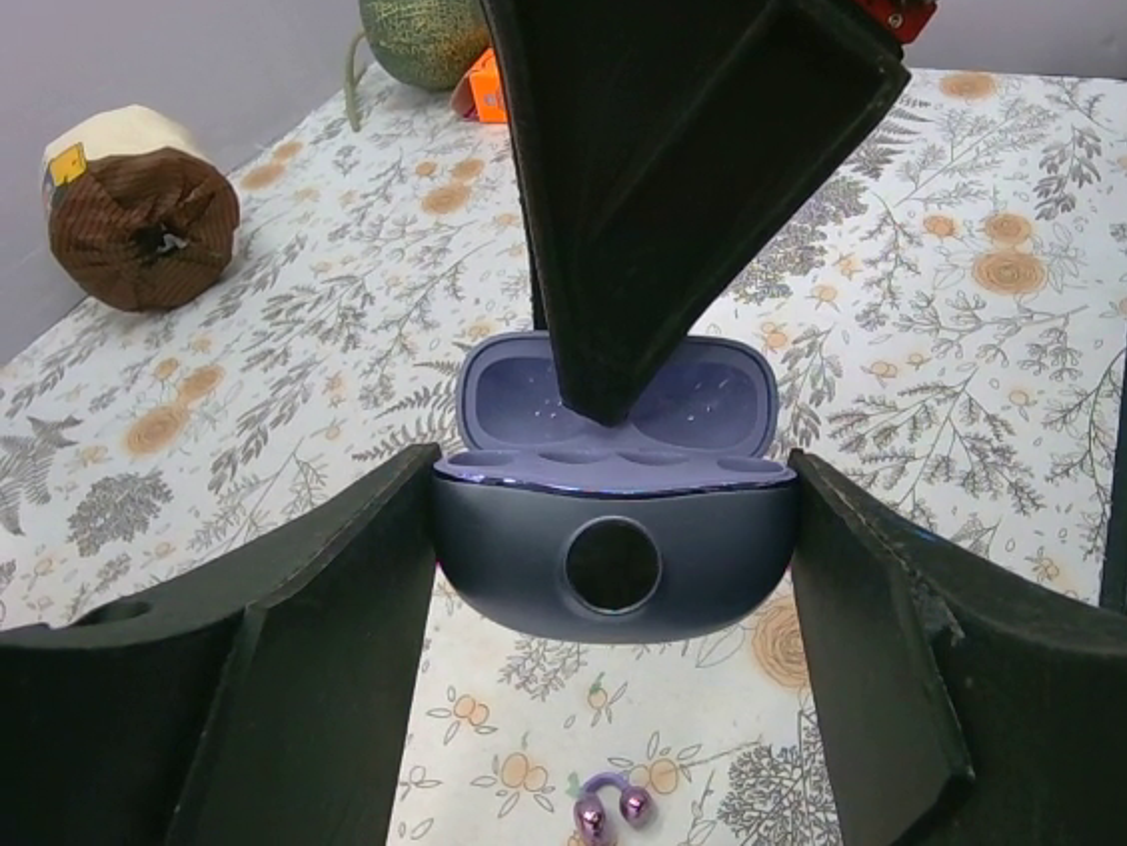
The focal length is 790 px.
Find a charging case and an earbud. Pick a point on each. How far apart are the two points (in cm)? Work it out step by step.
Charging case: at (642, 531), depth: about 12.3 cm
Earbud: at (636, 807), depth: about 29.2 cm
Difference across the image: about 13.8 cm
Depth difference = 29.2 - 12.3 = 16.9 cm
Straight-line distance = sqrt(difference across the image^2 + depth difference^2) = sqrt(13.8^2 + 16.9^2) = 21.8 cm
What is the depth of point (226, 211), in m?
0.563
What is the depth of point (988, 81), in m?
0.596
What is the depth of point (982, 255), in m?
0.469
